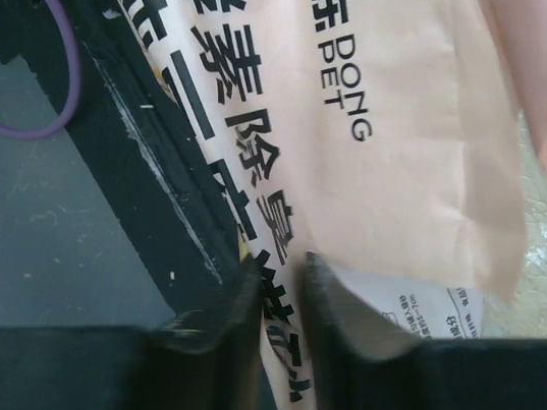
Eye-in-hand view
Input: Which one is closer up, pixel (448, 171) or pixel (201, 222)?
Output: Pixel (448, 171) sits closer.
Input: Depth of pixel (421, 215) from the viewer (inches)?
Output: Looks like 6 inches.
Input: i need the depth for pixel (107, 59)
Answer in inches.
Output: It's 11 inches away.
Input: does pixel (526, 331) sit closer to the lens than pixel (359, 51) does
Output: No.
